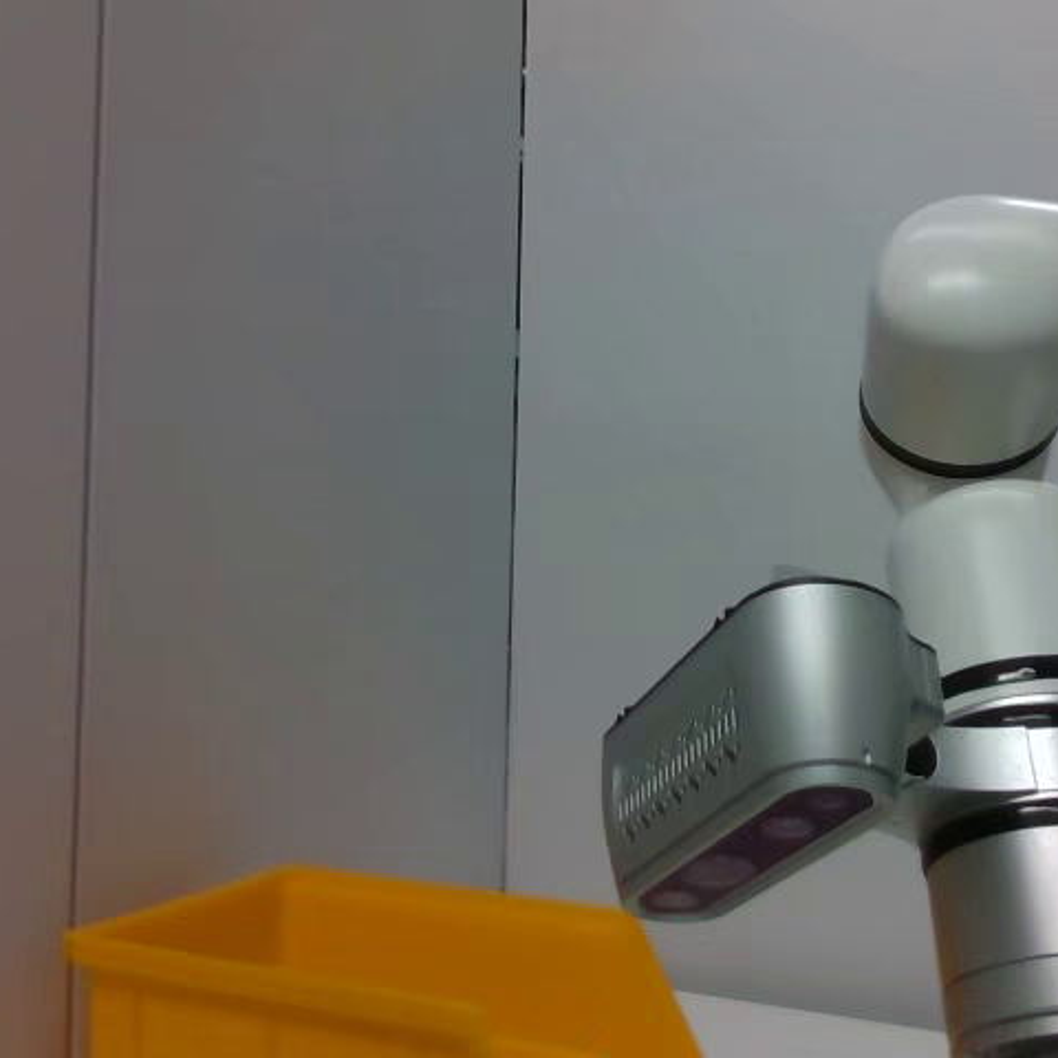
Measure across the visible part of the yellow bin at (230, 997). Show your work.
Real size ≈ 23.1 cm
Edge pixels: (73, 963), (655, 963)
Size in pixels = 655 − 73 = 582 px
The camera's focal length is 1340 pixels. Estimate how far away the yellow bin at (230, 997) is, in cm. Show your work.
Distance from the camera = focal length × real size ÷ size in pixels = 1340 × 23.1 ÷ 582 = 53.2 cm
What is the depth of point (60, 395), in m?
0.545
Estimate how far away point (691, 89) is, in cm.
89.7
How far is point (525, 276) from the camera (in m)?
0.930
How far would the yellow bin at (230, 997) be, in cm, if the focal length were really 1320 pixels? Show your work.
Distance from the camera = focal length × real size ÷ size in pixels = 1320 × 23.1 ÷ 582 = 52.4 cm
